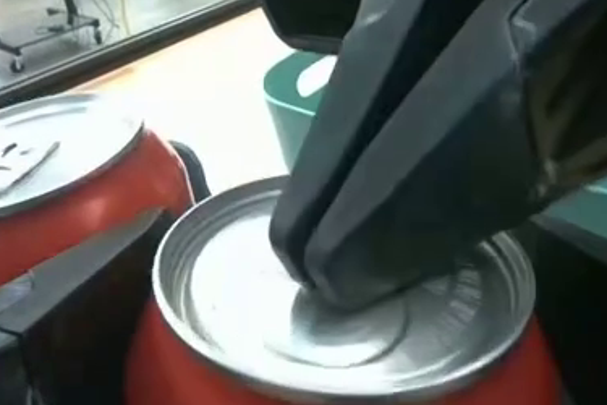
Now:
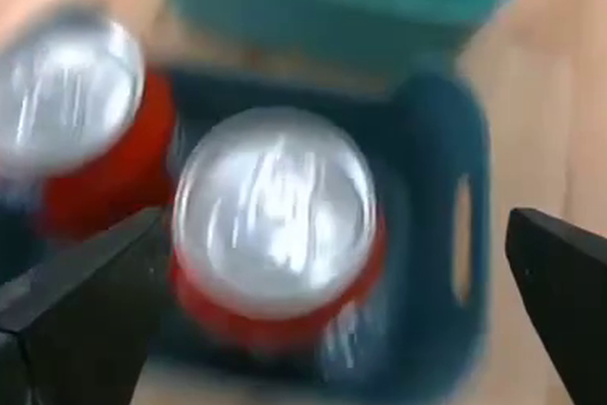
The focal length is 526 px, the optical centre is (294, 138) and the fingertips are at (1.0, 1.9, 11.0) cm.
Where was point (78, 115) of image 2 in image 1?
[31, 168]
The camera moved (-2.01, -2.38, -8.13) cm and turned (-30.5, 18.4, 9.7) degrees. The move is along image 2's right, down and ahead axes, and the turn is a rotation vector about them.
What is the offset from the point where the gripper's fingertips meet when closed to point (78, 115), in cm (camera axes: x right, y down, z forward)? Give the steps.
Match in image 1: (31, 168)
Lens distortion: small
Corrected for the turn = (31, 168) rotated by (30.5, -18.4, -9.7) degrees = (-299, -84)
Parallax in x = -299 - 78 = -377 px
Pixels from centre = -299 - 294 = -593 px
Depth = (focal length * move right - pixels from centre * move ahead) / parallax = (526 * (-2.01) - (-593) * (-8.13)) / (-377) = (-1057.26 - 4821.09) / (-377) = -5878.35 / (-377) = 15.6 cm
Right of the camera = (x - centre x) * depth / focal length = (78 - 294) * 15.6 / 526 = -6.4 cm
Down from the camera = (y - centre y) * depth / focal length = (115 - 138) * 15.6 / 526 = -0.7 cm
From the fingertips = (right, down, depth) - fingertips = (-6.4, -0.7, 15.6) - (1.0, 1.9, 11.0) = (-7.4, -2.6, 4.6) cm
Would closing now pinch that exact spot? no
